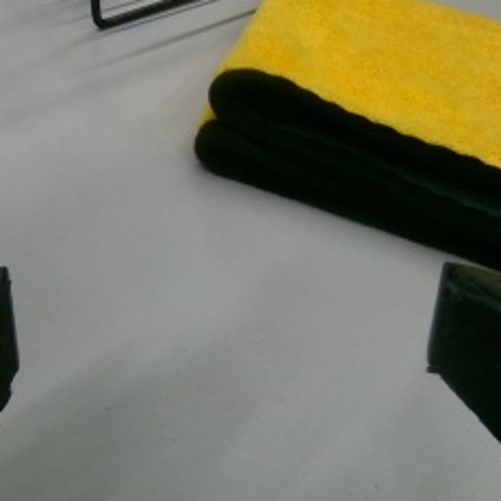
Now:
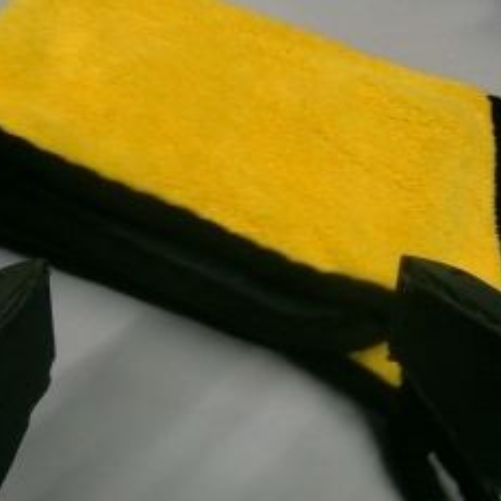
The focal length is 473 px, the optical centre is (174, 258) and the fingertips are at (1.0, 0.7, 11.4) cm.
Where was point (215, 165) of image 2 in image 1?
[473, 127]
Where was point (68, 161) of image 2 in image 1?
[370, 121]
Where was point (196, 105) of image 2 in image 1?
[431, 83]
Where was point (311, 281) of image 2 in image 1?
out of view
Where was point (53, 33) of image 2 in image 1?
[298, 30]
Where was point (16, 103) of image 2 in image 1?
[303, 79]
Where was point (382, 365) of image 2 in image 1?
out of view
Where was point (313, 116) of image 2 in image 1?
out of view
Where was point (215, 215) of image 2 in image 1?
[497, 163]
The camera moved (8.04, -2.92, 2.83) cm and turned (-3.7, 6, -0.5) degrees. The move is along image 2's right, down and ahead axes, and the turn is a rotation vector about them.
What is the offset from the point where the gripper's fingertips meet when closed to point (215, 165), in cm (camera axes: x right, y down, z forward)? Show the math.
Same point in image 1: (473, 127)
Lens distortion: small
Corrected for the turn = (473, 127) rotated by (3.7, -6, 0.5) degrees = (414, 104)
Shift in x = 414 - 215 = 199 px
Pixels from centre = 414 - 174 = 240 px
Depth = (focal length × move right - pixels from centre × move ahead) / shift = (473 × 8.04 - 240 × 2.83) / 199 = (3802.92 - 679.2) / 199 = 3123.72 / 199 = 15.7 cm
Right of the camera = (x - centre x) × depth / focal length = (215 - 174) × 15.7 / 473 = 1.4 cm
Down from the camera = (y - centre y) × depth / focal length = (165 - 258) × 15.7 / 473 = -3.1 cm
From the fingertips = (right, down, depth) - fingertips = (1.4, -3.1, 15.7) - (1.0, 0.7, 11.4) = (0.4, -3.8, 4.3) cm
Is that point where the fingertips would close? no
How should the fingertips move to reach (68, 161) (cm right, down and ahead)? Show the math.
Same point in image 1: (370, 121)
Lens distortion: small
Corrected for the turn = (370, 121) rotated by (3.7, -6, 0.5) degrees = (319, 94)
Shift in x = 319 - 68 = 251 px
Pixels from centre = 319 - 174 = 145 px
Depth = (focal length × move right - pixels from centre × move ahead) / shift = (473 × 8.04 - 145 × 2.83) / 251 = (3802.92 - 410.35) / 251 = 3392.57 / 251 = 13.5 cm
Right of the camera = (x - centre x) × depth / focal length = (68 - 174) × 13.5 / 473 = -3.0 cm
Down from the camera = (y - centre y) × depth / focal length = (161 - 258) × 13.5 / 473 = -2.8 cm
From the fingertips = (right, down, depth) - fingertips = (-3.0, -2.8, 13.5) - (1.0, 0.7, 11.4) = (-4.0, -3.5, 2.1) cm
Is that point where the fingertips would close? no
